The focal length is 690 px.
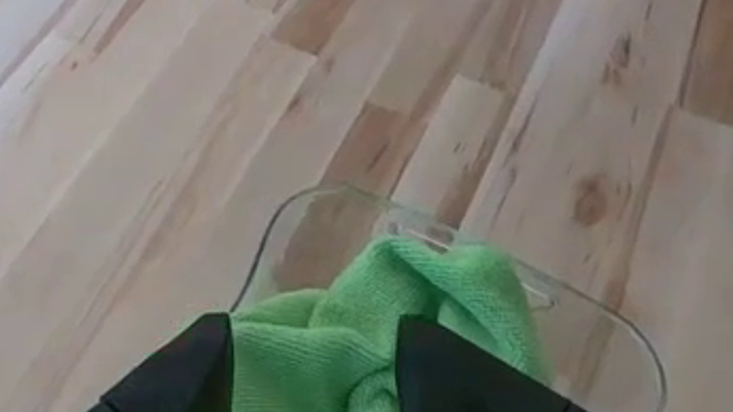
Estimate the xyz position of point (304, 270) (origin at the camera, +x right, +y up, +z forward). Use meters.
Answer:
(-0.037, -0.038, 0.400)

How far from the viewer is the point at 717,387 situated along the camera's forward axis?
1.304ft

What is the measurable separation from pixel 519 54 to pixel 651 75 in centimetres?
8.9

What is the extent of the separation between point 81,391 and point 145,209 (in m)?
0.115

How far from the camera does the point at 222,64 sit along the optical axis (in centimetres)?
46.6

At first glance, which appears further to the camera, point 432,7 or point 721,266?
point 432,7

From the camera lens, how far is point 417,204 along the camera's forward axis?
431 mm

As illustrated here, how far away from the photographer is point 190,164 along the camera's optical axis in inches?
16.71

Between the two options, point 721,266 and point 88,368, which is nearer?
point 88,368

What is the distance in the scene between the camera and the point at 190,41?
47.2 cm

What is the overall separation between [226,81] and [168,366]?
0.399 m

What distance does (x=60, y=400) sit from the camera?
1.131ft

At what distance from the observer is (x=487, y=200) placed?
438mm

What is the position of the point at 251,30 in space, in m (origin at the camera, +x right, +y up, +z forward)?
(-0.082, 0.124, 0.483)

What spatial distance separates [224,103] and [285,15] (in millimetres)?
88

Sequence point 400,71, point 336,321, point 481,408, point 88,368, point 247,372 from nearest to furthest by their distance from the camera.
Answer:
point 481,408
point 247,372
point 336,321
point 88,368
point 400,71

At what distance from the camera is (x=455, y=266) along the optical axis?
291mm

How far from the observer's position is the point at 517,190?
17.50 inches

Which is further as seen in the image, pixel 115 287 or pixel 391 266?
pixel 115 287

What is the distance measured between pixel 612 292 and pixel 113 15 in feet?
1.230

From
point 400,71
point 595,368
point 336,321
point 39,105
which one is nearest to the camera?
point 336,321

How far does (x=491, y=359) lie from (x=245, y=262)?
32.0cm

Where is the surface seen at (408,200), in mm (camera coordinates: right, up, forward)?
(24, 3, 432)
